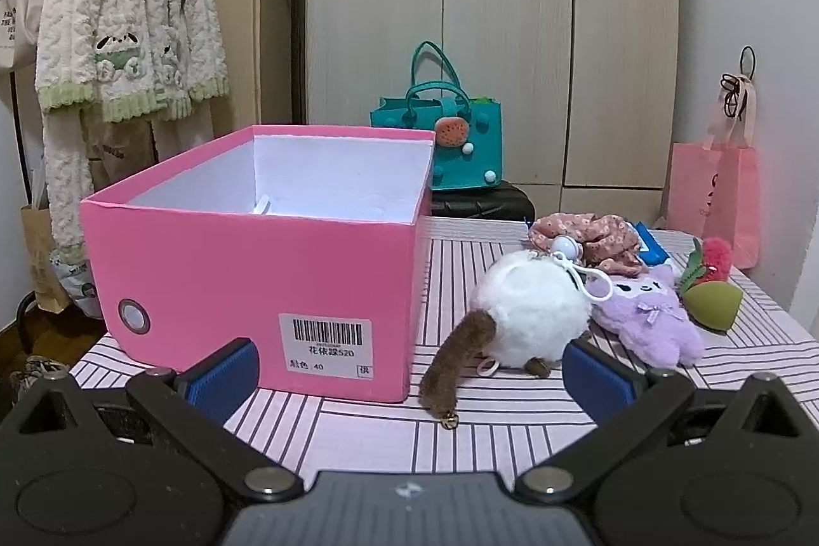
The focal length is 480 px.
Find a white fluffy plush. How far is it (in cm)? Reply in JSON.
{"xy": [538, 311], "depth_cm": 27.3}
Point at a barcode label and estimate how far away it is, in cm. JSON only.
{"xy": [334, 348], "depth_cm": 25.2}
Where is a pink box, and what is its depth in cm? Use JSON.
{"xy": [288, 239], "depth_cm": 22.9}
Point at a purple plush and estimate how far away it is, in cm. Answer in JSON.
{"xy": [644, 311], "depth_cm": 30.9}
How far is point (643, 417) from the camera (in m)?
0.075
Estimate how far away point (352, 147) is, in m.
0.502
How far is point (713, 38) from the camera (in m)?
1.014
